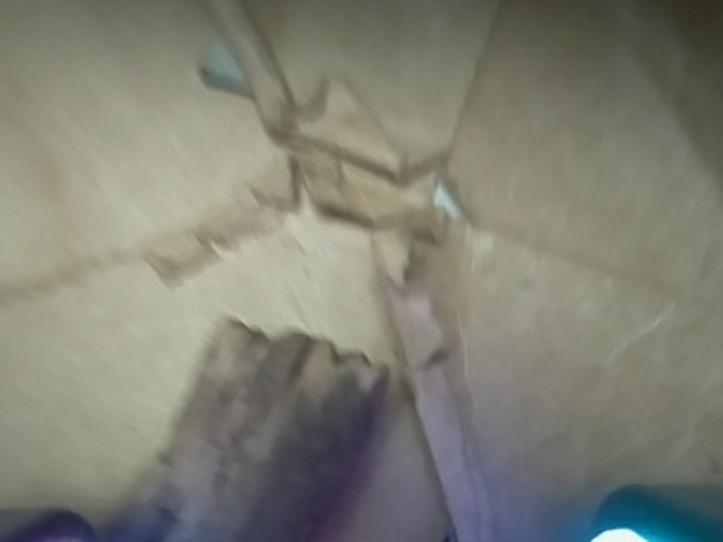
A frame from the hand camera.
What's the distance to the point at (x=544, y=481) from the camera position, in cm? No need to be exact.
That's 8cm.
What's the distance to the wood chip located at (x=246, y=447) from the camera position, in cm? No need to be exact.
That's 7cm.
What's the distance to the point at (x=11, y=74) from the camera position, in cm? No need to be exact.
That's 9cm.
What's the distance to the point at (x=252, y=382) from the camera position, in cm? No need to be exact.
That's 8cm.
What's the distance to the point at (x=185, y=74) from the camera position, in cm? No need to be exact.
That's 9cm.
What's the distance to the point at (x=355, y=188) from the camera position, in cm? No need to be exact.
That's 9cm.
